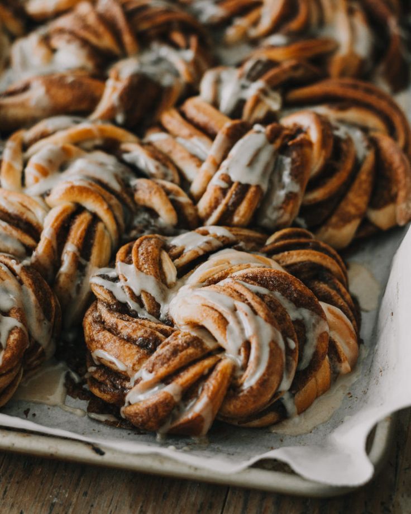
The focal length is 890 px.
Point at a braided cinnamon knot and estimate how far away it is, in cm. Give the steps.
Pixel: (217, 329)
Opposite edges: (87, 342), (355, 315)
Span in the image = sqrt((355 - 87)^2 + (342 - 315)^2) = 269 px
Real span ≈ 10.5 cm
Depth = focal length * real span / span in the image = 890 * 10.5 / 269 = 34.7 cm
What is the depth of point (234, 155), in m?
0.390
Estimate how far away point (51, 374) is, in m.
0.370
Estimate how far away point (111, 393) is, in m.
0.349
